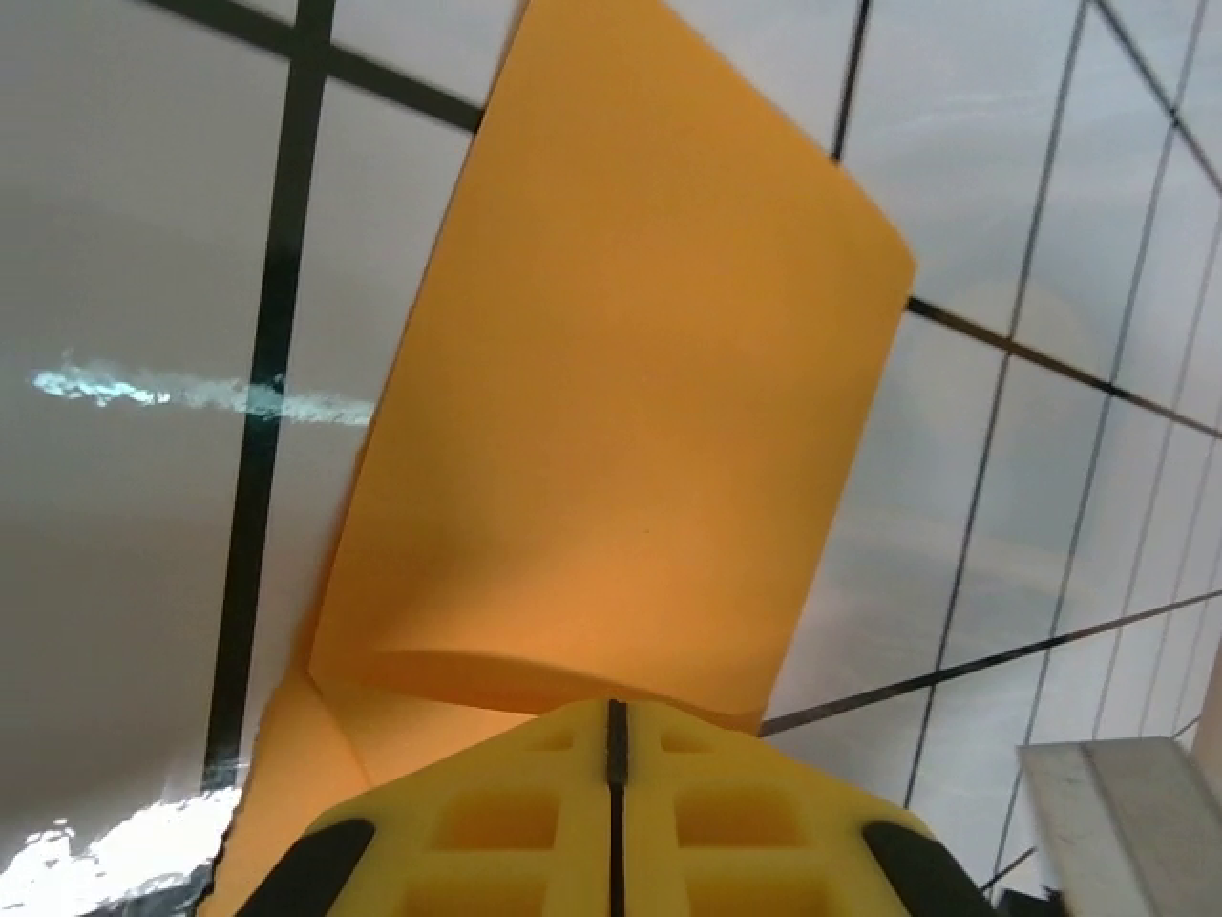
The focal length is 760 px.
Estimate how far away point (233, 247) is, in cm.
8.2
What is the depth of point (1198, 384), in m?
0.369
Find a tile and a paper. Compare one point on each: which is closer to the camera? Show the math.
Tile: at (867, 631), depth ≈ 19.2 cm
Paper: at (638, 367), depth ≈ 12.4 cm
Depths: 12.4 < 19.2
Closer to the camera: paper
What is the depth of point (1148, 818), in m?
0.106
